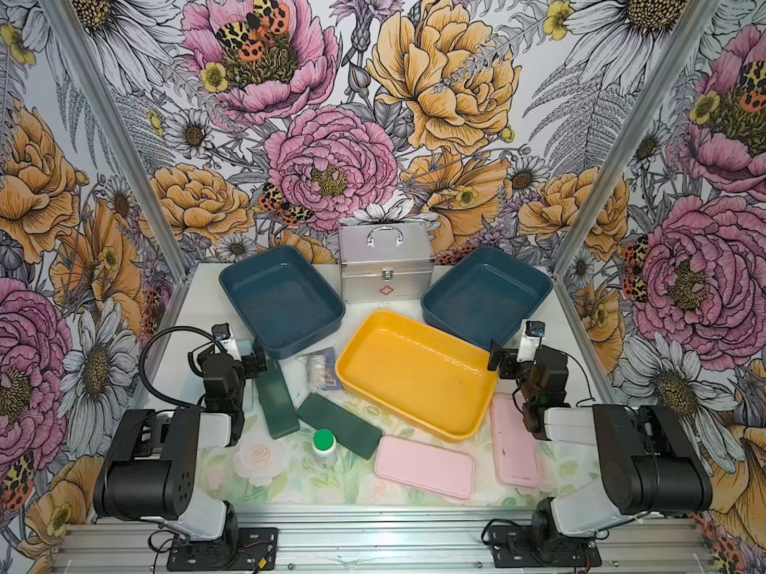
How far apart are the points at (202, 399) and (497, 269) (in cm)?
91.7
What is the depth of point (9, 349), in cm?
64.7
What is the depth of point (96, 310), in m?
0.871
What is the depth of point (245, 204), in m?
1.101
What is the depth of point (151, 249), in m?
1.111
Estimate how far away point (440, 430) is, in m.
0.836
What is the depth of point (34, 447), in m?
0.698
